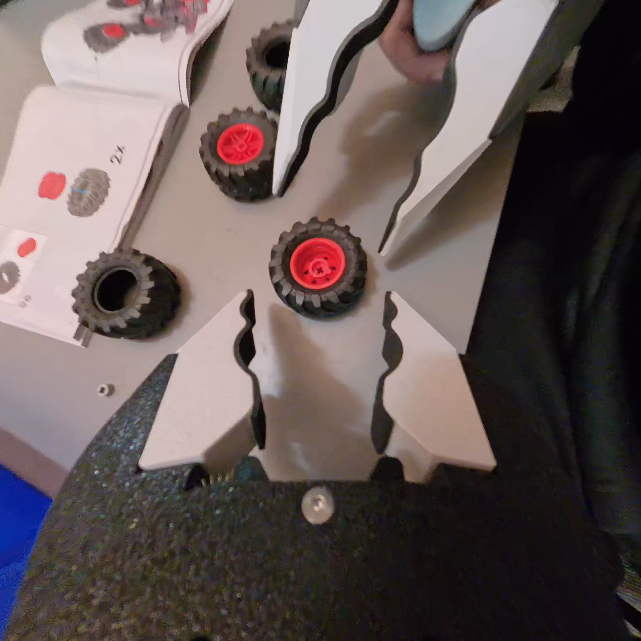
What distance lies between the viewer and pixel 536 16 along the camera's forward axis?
0.306 ft

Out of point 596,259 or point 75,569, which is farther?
point 596,259

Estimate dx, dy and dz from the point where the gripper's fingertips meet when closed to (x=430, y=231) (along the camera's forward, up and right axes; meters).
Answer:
(0.018, 0.042, 0.070)

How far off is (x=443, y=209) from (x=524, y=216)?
76mm

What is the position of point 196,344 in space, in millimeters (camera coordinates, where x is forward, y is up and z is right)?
(96, -9, -44)

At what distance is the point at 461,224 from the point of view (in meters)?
0.17

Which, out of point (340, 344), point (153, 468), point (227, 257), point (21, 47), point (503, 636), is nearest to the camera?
point (503, 636)

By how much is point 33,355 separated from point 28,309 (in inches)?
1.26

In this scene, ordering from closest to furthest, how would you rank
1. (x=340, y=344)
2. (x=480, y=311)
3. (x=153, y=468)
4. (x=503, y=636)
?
(x=503, y=636) < (x=153, y=468) < (x=340, y=344) < (x=480, y=311)

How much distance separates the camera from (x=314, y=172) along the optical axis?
18.9cm

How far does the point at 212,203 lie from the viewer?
19.3cm

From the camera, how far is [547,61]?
0.10 meters

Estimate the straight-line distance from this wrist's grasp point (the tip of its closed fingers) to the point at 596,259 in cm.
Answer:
19.3

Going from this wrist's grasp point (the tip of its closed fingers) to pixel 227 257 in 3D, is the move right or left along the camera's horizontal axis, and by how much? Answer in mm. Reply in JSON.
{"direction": "left", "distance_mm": 63}

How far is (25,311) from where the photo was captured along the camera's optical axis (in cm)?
18.5

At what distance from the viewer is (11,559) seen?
119 mm

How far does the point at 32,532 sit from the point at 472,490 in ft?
0.67

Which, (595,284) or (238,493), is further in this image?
(595,284)

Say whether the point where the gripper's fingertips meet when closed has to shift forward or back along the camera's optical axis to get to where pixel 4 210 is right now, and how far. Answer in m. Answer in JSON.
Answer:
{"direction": "forward", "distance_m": 0.055}

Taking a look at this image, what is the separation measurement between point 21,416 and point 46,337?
5.1 cm

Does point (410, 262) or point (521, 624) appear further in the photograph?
point (410, 262)

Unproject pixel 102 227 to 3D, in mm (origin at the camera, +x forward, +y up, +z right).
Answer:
(191, 66, -155)

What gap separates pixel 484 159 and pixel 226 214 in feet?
0.58

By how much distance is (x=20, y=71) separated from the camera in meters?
0.24

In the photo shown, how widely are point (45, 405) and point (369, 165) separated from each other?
0.27 metres

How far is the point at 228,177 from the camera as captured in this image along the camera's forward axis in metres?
0.17

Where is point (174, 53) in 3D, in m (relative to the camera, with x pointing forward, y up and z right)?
(0.204, 0.202, -0.111)
